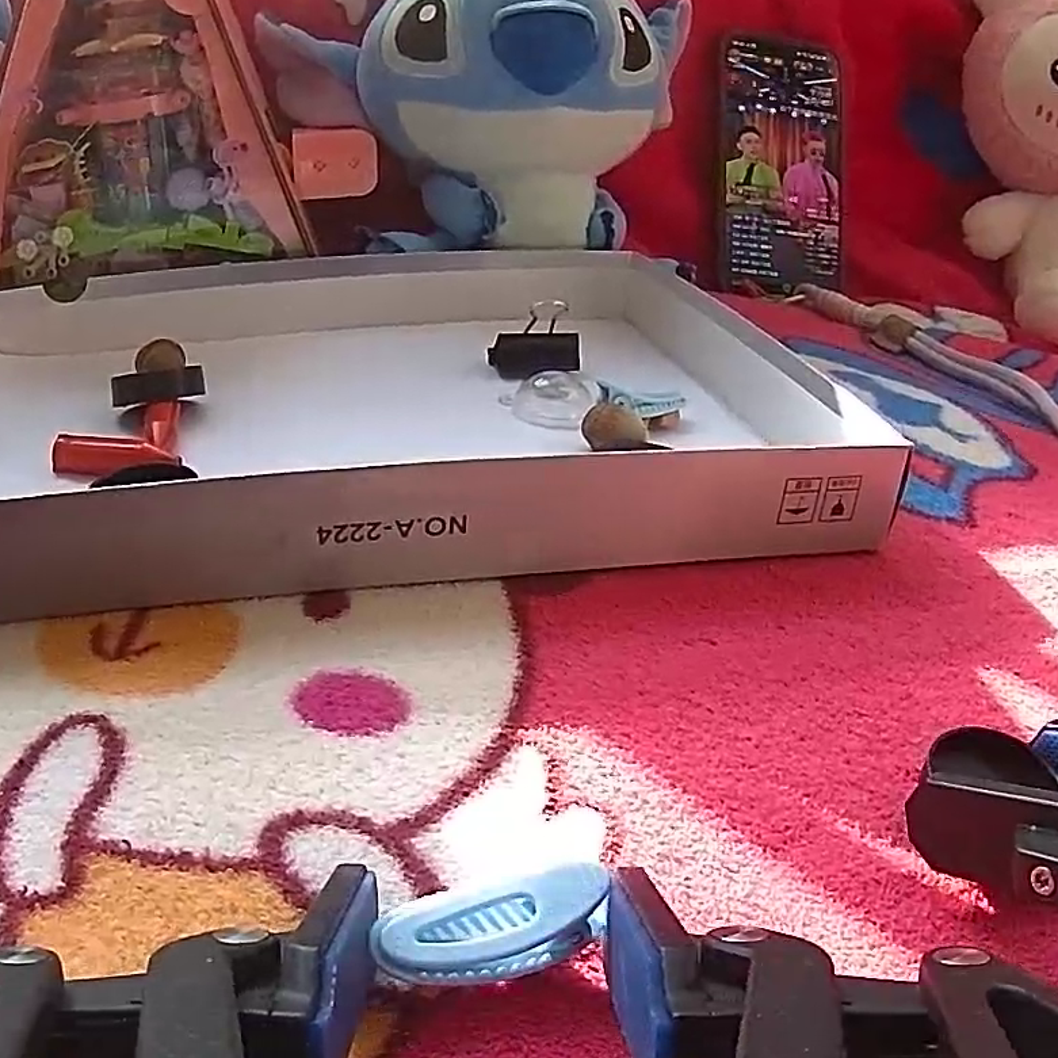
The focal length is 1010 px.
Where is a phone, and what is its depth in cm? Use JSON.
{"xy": [779, 157], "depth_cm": 51.4}
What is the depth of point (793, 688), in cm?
23.1
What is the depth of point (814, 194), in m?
0.521
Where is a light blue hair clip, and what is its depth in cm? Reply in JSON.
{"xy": [487, 943], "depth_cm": 14.0}
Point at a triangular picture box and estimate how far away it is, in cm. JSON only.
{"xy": [130, 106], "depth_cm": 37.7}
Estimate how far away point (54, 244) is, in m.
0.395
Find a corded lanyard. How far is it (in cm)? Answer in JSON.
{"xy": [1043, 403], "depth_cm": 38.5}
